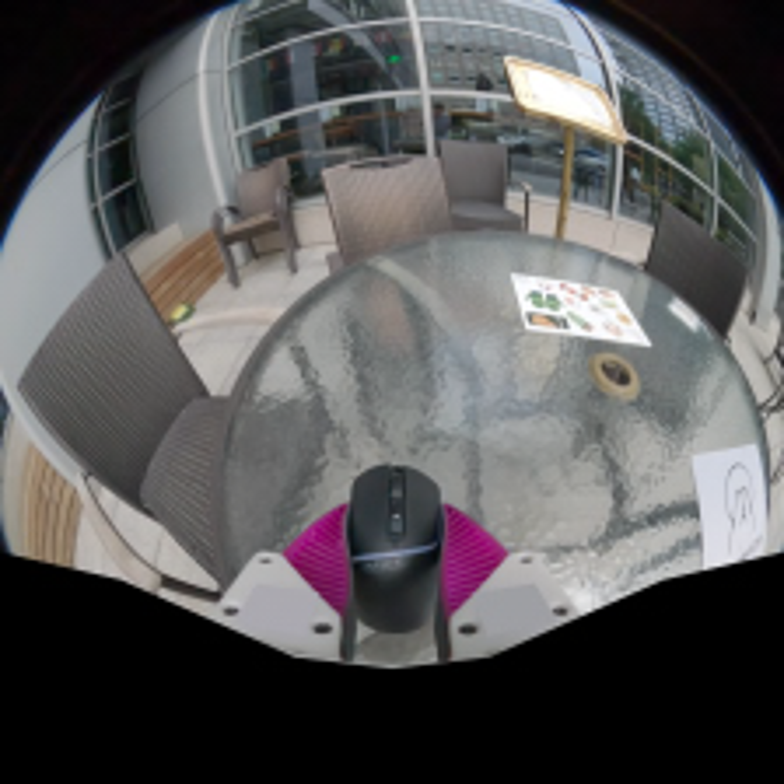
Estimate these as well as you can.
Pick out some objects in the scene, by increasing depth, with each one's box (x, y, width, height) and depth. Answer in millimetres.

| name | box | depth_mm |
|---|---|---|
| paper with colorful pictures | [511, 273, 140, 73] | 397 |
| brown wicker chair | [322, 158, 130, 115] | 1034 |
| brown wicker chair | [441, 140, 91, 91] | 1787 |
| wooden bench | [140, 231, 84, 87] | 2054 |
| brown wicker chair | [214, 158, 84, 129] | 2080 |

